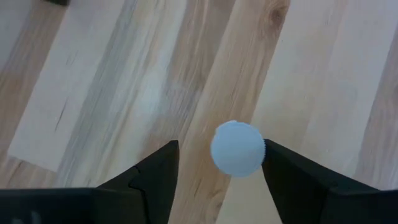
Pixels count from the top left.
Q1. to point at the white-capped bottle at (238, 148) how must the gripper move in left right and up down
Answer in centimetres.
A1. right: 0.8, up: 0.6

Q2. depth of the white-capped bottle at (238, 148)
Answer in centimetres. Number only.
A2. 9.9

